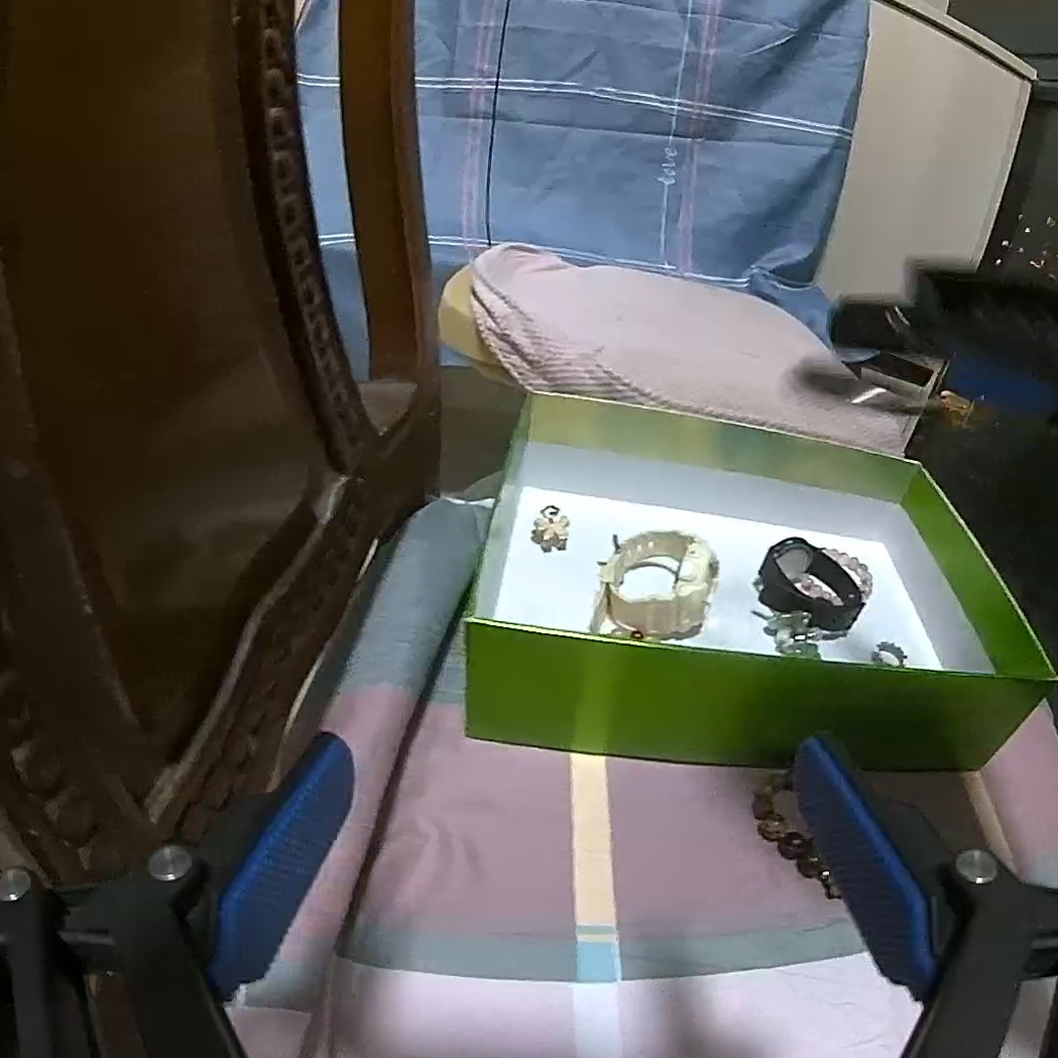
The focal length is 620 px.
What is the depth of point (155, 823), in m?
0.110
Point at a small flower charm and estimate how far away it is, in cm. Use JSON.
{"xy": [551, 532], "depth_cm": 35.9}
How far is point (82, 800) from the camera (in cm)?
8.7
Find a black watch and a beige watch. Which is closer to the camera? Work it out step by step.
Black watch: at (792, 559), depth ≈ 35.6 cm
Beige watch: at (647, 617), depth ≈ 30.7 cm
Depths: 30.7 < 35.6
Answer: beige watch
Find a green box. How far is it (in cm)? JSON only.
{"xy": [540, 686], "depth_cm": 23.3}
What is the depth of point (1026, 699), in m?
0.232
